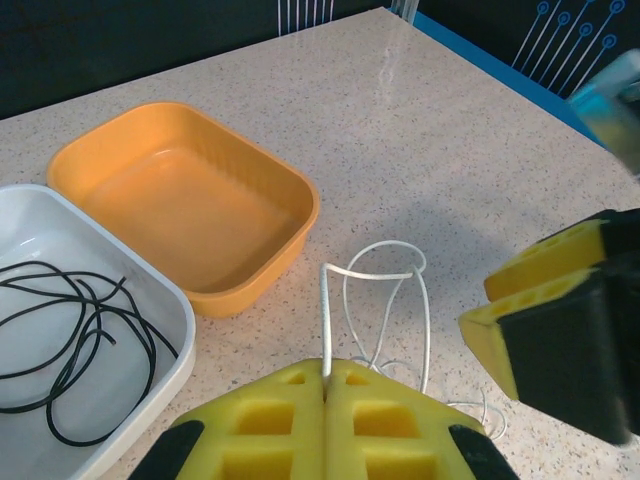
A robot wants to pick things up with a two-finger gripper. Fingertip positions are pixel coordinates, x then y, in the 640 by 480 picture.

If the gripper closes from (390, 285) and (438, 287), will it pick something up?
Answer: Yes

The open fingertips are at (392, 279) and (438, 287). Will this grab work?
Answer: Yes

